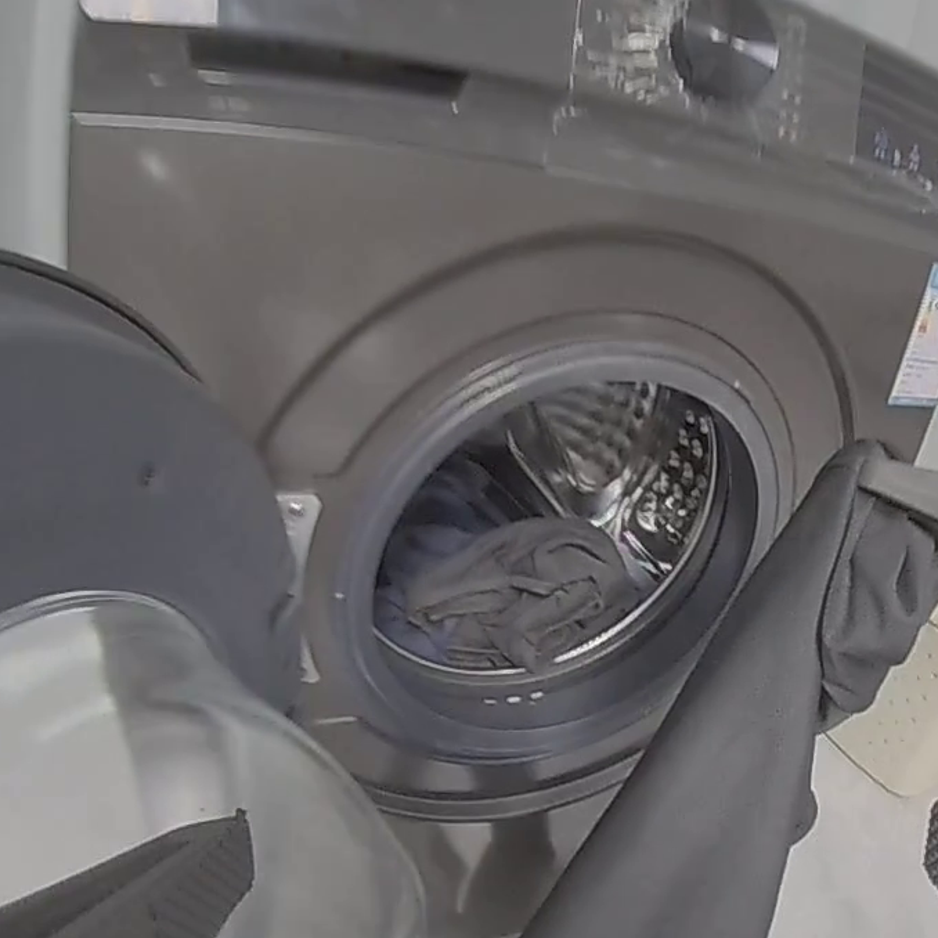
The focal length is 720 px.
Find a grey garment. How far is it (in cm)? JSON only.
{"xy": [523, 594], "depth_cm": 62.6}
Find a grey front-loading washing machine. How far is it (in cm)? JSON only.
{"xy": [495, 202], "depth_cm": 33.6}
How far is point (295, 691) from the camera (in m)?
0.362
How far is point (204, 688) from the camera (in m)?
0.207
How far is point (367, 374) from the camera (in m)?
0.361
